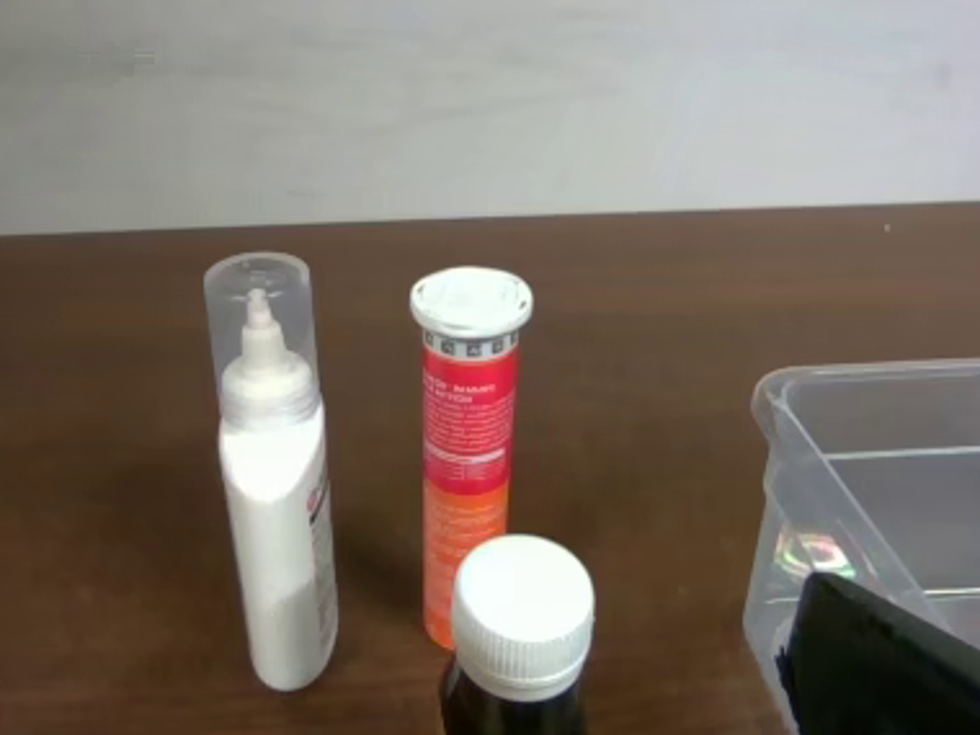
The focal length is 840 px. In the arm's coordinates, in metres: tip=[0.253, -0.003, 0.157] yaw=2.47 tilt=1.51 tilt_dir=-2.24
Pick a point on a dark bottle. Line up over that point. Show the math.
Dark bottle: pixel (524, 594)
Spot straight below the gripper: below the picture
Gap right in the picture ~ 0.027 m
Gap up in the picture ~ 0.059 m
Picture right, in the arm's axes = (cos(yaw), sin(yaw)) = (cos(2.47), sin(2.47)) = (-0.783, 0.622)
Picture up, in the arm's axes = (-sin(yaw), cos(yaw)) = (-0.622, -0.783)
Move = gap right * picture right + gap up * picture up = 0.027 * (-0.783, 0.622) + 0.059 * (-0.622, -0.783) = (-0.058, -0.029) m
Goal = tip + move = (0.253, -0.003) + (-0.058, -0.029) = (0.195, -0.032) m
Length of the move = sqrt((-0.058)**2 + (-0.029)**2) = 0.065 m
Lined up before the move (within 0.02 m)? 0.065 >= 0.02, so no
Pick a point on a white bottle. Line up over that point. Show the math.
White bottle: pixel (272, 431)
Spot straight below the gripper: below the picture
Gap right in the picture ~ -0.036 m
Gap up in the picture ~ 0.130 m
Picture right, in the arm's axes = (cos(yaw), sin(yaw)) = (cos(2.47), sin(2.47)) = (-0.783, 0.622)
Picture up, in the arm's axes = (-sin(yaw), cos(yaw)) = (-0.622, -0.783)
Move = gap right * picture right + gap up * picture up = -0.036 * (-0.783, 0.622) + 0.130 * (-0.622, -0.783) = (-0.053, -0.124) m
Goal = tip + move = (0.253, -0.003) + (-0.053, -0.124) = (0.200, -0.127) m
Length of the move = sqrt((-0.053)**2 + (-0.124)**2) = 0.135 m
Lined up before the move (within 0.02 m)? 0.135 >= 0.02, so no
